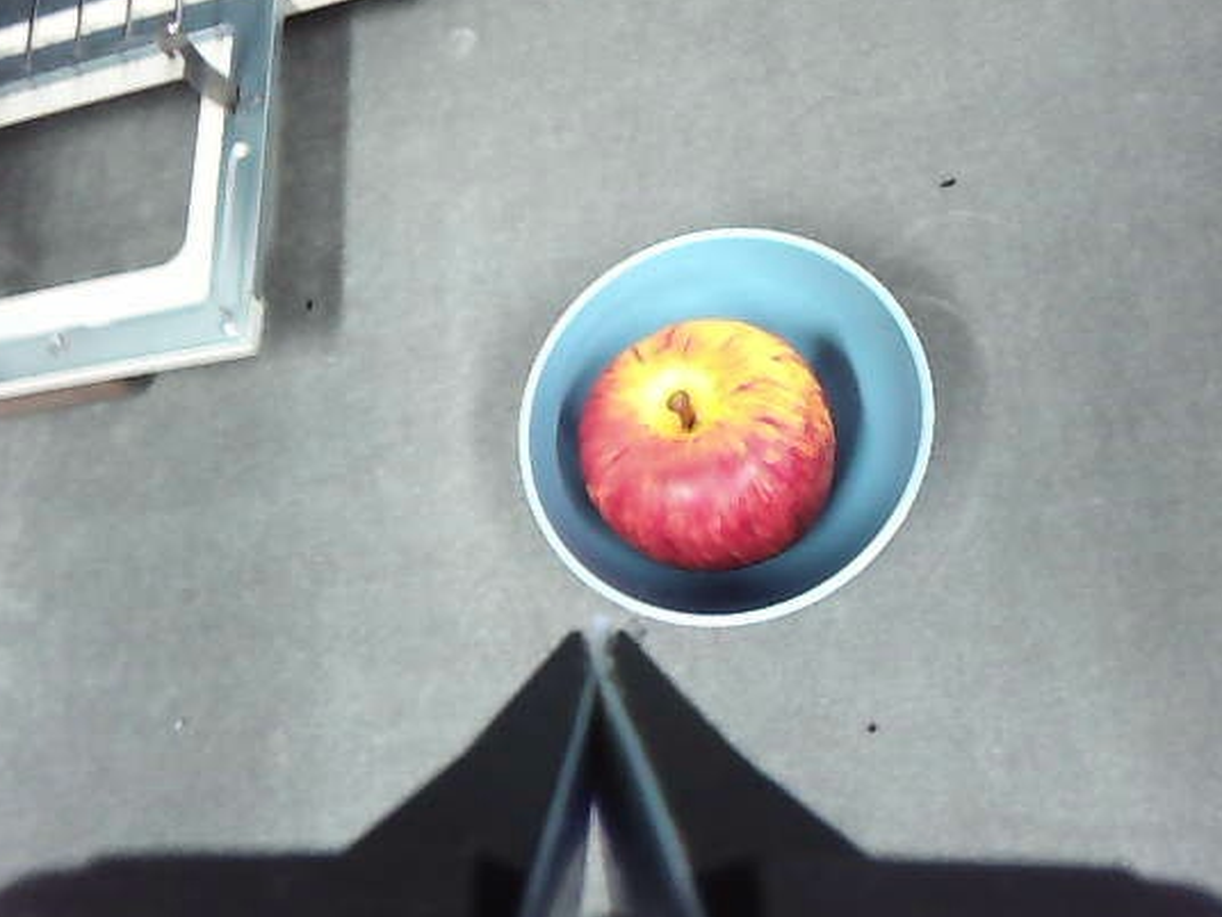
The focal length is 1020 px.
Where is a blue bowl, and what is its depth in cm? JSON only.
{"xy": [732, 274], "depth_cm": 32.6}
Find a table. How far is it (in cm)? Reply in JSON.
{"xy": [995, 142], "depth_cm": 35.9}
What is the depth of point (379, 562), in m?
0.377
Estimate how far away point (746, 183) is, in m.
0.381
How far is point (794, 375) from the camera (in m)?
0.289
